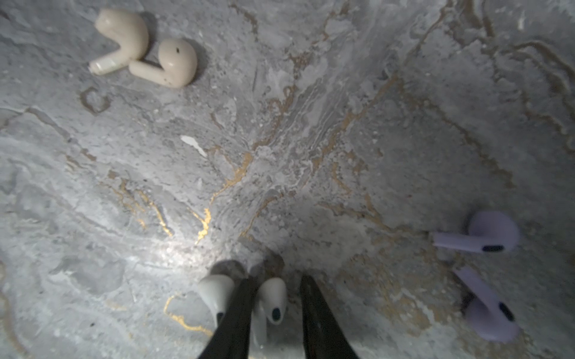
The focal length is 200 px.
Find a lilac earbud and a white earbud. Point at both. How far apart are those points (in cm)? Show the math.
Lilac earbud: pixel (492, 231), depth ≈ 8.6 cm
White earbud: pixel (216, 286), depth ≈ 8.8 cm
Gap in the image plane ≈ 12.1 cm
Depth gap = 8.8 - 8.6 = 0.2 cm
Straight-line distance = sqrt(gap in the image plane^2 + depth gap^2) = sqrt(12.1^2 + 0.2^2) = 12.1 cm
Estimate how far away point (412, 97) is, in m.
0.093
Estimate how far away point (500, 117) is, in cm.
9.3
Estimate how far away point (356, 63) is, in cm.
9.3
